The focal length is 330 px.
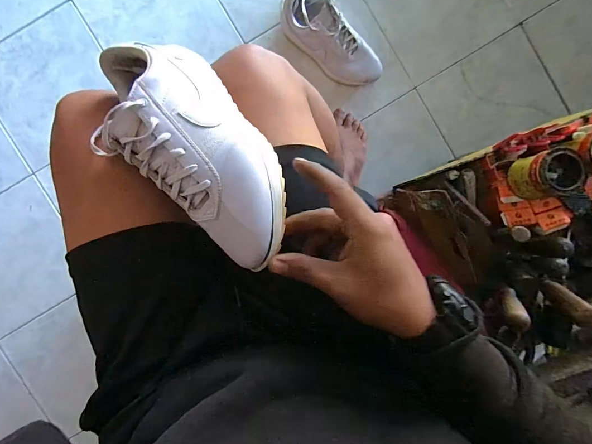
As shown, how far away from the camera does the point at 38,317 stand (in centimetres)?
77.5

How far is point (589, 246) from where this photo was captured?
1.798 feet

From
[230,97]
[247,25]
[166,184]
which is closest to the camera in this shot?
[166,184]

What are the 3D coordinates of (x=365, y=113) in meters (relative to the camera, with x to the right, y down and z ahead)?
(0.163, -0.263, 0.794)

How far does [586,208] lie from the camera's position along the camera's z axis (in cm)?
47.0

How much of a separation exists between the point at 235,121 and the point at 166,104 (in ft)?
0.212

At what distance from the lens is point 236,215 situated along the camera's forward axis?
29.2cm

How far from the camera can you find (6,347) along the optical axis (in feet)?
2.505

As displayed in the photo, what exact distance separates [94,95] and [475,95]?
0.829 m

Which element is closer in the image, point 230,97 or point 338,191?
point 338,191

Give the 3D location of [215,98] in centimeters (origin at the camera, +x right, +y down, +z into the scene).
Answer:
(-8.1, -12.4, 31.7)

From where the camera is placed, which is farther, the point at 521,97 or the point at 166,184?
the point at 521,97

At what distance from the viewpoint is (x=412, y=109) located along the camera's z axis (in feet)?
2.616

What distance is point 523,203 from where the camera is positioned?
46.9 centimetres

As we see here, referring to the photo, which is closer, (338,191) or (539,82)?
(338,191)

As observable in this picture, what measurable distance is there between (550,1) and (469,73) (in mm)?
275

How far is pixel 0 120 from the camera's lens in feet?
2.407

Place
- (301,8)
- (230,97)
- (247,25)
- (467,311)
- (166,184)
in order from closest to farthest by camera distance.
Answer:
(467,311) → (166,184) → (230,97) → (301,8) → (247,25)

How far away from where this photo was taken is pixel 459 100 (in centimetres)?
82.9

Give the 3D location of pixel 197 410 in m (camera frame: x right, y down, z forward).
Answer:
(-0.077, 0.145, 0.256)

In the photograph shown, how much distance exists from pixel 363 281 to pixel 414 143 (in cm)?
63.4

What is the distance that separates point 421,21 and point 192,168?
31.16 inches

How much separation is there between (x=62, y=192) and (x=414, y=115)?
73.9cm
